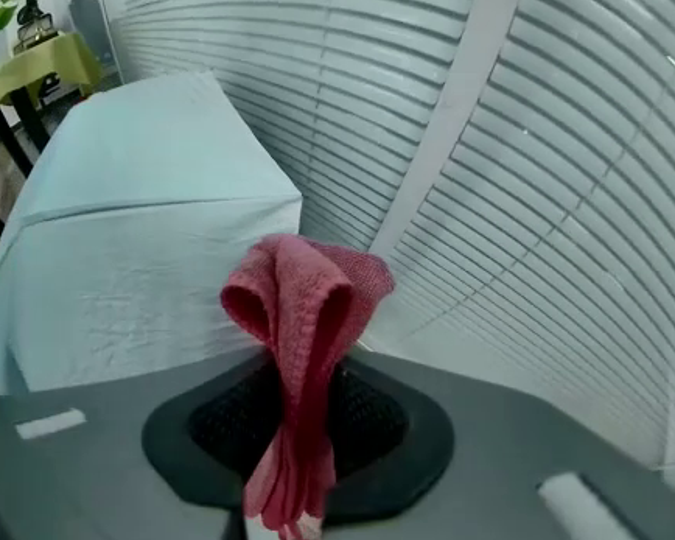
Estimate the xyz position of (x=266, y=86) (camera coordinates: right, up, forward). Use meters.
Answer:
(-0.105, 0.284, 0.285)

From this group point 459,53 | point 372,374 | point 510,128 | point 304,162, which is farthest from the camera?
point 304,162

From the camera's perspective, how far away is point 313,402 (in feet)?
0.293

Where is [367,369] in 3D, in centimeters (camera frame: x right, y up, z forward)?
(1.1, -3.5, 8.2)

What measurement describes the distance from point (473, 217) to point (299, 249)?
260 mm

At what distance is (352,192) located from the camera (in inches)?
13.94

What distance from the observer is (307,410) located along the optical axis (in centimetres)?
8.9

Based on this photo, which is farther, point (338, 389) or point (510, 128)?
point (510, 128)

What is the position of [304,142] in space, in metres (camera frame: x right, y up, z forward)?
(-0.050, 0.200, 0.333)

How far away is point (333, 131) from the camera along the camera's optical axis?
29.1 centimetres

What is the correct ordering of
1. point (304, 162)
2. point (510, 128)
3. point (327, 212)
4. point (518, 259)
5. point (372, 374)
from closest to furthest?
1. point (372, 374)
2. point (510, 128)
3. point (518, 259)
4. point (304, 162)
5. point (327, 212)

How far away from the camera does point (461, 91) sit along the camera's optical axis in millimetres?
172

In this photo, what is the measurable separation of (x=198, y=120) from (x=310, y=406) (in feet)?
0.888

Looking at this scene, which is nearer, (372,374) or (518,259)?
(372,374)

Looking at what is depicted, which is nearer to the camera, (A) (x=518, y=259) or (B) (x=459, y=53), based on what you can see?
(B) (x=459, y=53)

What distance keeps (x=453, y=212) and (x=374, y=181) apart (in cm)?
11.5

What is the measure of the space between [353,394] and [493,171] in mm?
259

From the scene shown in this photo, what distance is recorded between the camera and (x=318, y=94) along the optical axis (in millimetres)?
259

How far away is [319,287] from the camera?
0.263ft

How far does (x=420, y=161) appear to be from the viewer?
0.248 m

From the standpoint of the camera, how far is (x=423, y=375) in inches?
2.98

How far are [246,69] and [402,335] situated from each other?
0.619 m

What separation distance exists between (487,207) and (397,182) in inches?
4.61
